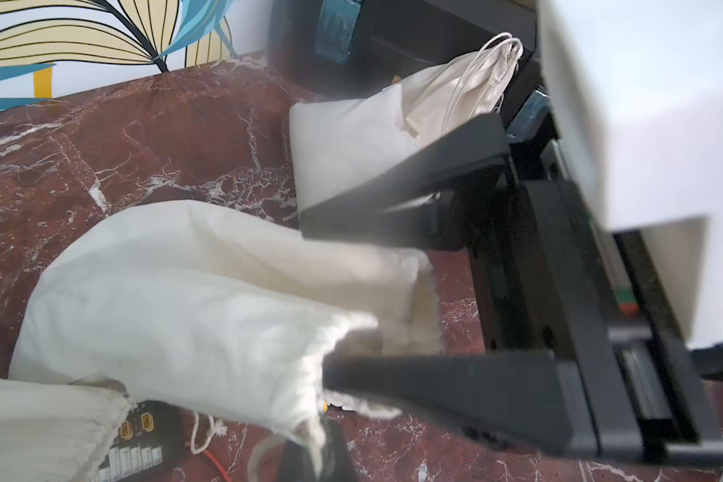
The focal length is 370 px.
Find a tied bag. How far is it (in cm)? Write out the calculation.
Location: (356, 143)
Endpoints: (292, 160), (514, 61)
Span in pixels = sqrt((514 - 292)**2 + (160 - 61)**2) = 243 px
Actual span ~ 24.2 cm
Depth = focal length * actual span / span in pixels = 370 * 24.2 / 243 = 36.8 cm
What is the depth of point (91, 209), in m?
0.386
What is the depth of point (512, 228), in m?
0.127
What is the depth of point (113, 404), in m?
0.219
